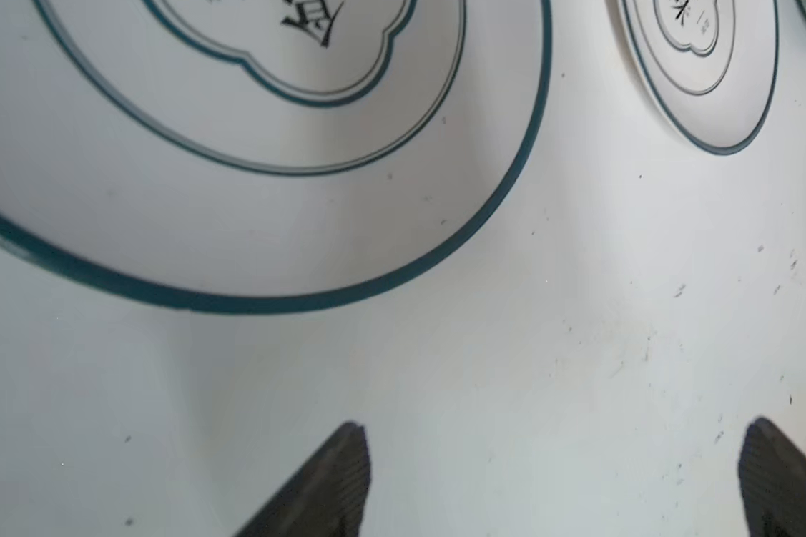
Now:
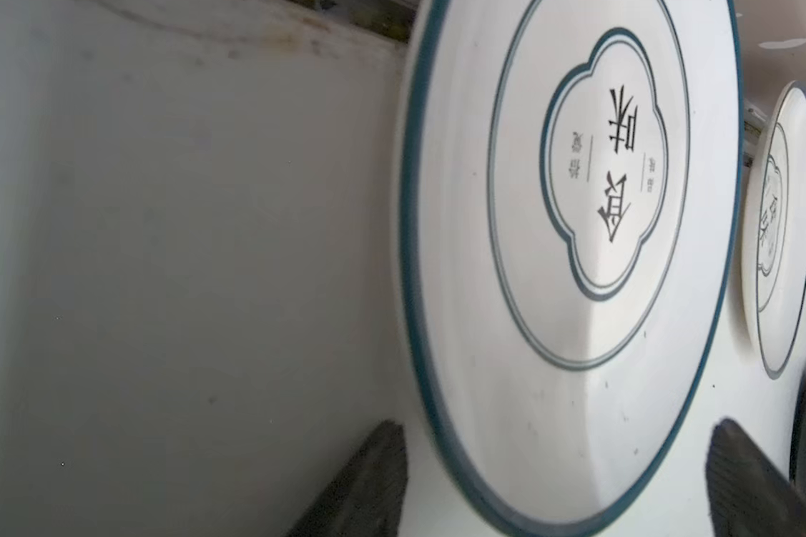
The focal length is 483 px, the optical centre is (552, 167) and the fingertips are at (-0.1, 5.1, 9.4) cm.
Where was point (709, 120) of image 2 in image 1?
out of view
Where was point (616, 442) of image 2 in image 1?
[413, 221]
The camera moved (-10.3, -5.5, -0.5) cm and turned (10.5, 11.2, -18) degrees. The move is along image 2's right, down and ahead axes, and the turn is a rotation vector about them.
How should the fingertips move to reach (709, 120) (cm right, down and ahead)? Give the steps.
In image 1: out of view, so can't triangulate
Depth by eye ≈ 19.6 cm
Right of the camera = (x - centre x) × depth / focal length = (709 - 552) × 19.6 / 483 = 6.4 cm
Down from the camera = (y - centre y) × depth / focal length = (120 - 167) × 19.6 / 483 = -1.9 cm
From the fingertips = (right, down, depth) - fingertips = (6.4, -1.9, 19.6) - (-0.1, 5.1, 9.4) = (6.5, -7.0, 10.2) cm
Between the fingers? no
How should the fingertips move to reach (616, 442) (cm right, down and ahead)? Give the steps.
In image 1: (413, 221)
Lens distortion: small
Without the rotation = (413, 221) rotated by (-10.5, -11.2, 18) degrees = (272, 253)
Shift in x = 272 - 616 = -344 px
Pixels from centre = 272 - 552 = -280 px
Depth = (focal length × move right - pixels from centre × move ahead) / shift = (483 × (-10.3) - (-280) × (-0.5)) / (-344) = (-4974.9 - 140) / (-344) = -5114.9 / (-344) = 14.9 cm
Right of the camera ≈ 2.0 cm
Down from the camera ≈ 8.0 cm
From the fingertips = (right, down, depth) - fingertips = (2.0, 8.0, 14.9) - (-0.1, 5.1, 9.4) = (2.1, 2.9, 5.5) cm
Between the fingers? no
